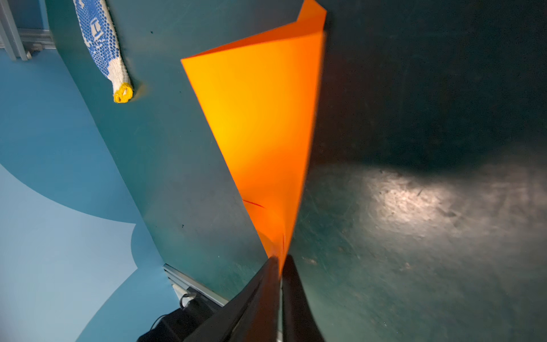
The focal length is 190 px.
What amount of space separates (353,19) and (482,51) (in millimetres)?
53

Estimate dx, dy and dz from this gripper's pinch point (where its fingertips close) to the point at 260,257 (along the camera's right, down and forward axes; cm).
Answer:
(-1.5, 5.7, 13.1)

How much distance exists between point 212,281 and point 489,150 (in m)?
0.423

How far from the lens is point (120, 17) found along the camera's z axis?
245 mm

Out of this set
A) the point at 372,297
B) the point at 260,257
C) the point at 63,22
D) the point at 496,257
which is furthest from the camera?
the point at 63,22

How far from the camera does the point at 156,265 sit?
621 mm

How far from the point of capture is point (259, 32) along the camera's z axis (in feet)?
0.416

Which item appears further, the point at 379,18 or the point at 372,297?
the point at 372,297

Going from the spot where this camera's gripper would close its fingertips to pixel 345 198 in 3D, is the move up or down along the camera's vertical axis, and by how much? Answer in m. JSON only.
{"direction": "up", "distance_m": 0.026}

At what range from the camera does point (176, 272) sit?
1.777 ft

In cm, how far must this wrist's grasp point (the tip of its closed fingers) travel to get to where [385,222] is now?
7.5

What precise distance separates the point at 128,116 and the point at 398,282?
0.444 m

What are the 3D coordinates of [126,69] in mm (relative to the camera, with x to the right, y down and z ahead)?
(-221, -124, 284)

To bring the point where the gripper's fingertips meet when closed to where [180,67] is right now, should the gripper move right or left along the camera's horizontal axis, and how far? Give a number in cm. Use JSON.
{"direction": "left", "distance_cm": 9.6}

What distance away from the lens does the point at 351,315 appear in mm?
163

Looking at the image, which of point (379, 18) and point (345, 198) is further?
point (345, 198)

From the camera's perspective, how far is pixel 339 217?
13.8cm

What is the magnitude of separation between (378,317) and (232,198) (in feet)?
0.537

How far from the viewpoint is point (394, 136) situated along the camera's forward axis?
0.327 ft

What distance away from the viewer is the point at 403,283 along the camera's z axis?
12.4 centimetres

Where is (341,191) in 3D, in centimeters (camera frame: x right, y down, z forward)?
(4.5, 2.0, 12.9)

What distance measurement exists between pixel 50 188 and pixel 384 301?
0.757 m

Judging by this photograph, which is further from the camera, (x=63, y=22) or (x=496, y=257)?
(x=63, y=22)

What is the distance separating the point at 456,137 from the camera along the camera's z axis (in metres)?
0.085

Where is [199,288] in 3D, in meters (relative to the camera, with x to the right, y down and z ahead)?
(-0.172, 0.275, 0.437)

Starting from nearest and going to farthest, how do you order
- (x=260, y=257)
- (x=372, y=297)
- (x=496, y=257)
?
(x=496, y=257) → (x=372, y=297) → (x=260, y=257)

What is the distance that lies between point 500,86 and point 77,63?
71.5 cm
